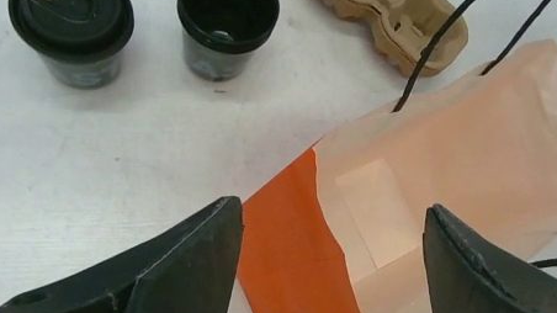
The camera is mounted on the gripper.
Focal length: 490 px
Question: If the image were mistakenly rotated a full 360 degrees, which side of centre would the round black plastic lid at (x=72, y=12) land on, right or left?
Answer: Left.

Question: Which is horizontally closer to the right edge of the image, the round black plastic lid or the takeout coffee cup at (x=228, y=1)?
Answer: The takeout coffee cup.

